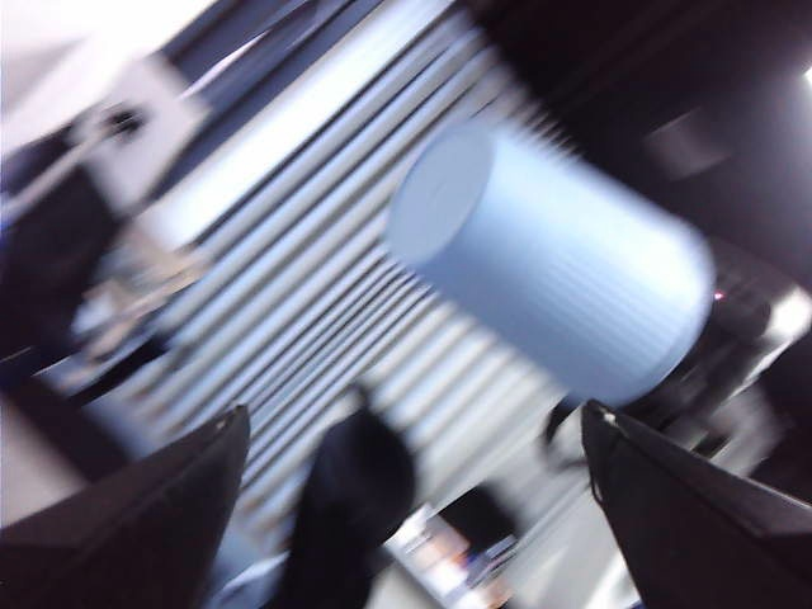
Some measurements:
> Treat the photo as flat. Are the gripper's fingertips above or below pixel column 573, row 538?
Above.
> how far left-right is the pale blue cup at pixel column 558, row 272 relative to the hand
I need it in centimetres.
4.9 cm right.
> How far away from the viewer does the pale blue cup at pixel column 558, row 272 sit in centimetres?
19.5 cm.
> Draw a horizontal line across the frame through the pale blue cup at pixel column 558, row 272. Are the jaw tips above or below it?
Below.
